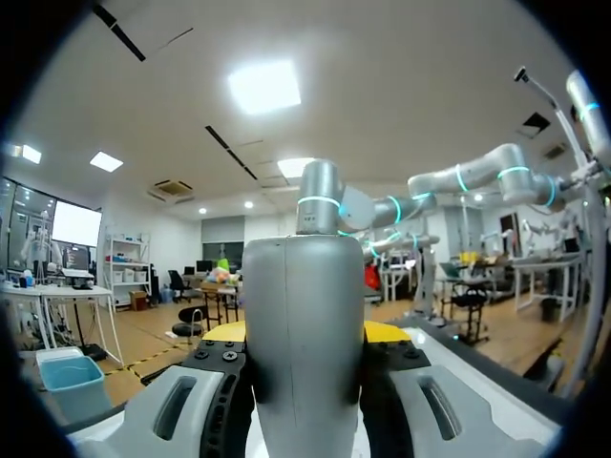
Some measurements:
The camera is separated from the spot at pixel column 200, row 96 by 1.45 m.
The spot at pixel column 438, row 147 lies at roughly 2.44 m from the camera.
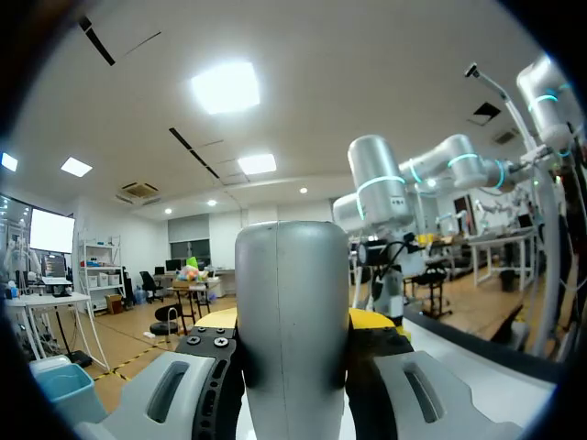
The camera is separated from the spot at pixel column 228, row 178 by 3.60 m.
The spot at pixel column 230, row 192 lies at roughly 4.10 m from the camera.
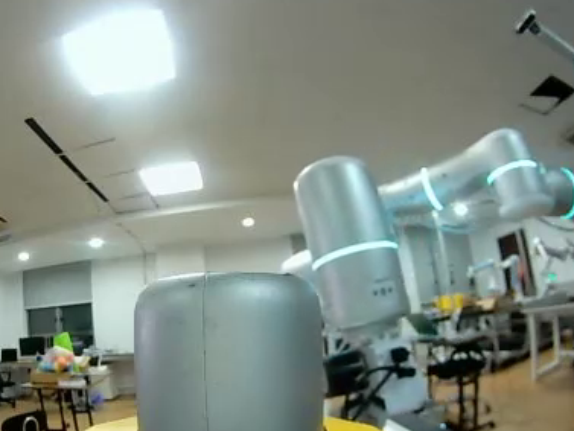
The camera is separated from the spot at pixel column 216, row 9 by 1.54 m.
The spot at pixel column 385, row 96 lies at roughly 2.54 m from the camera.
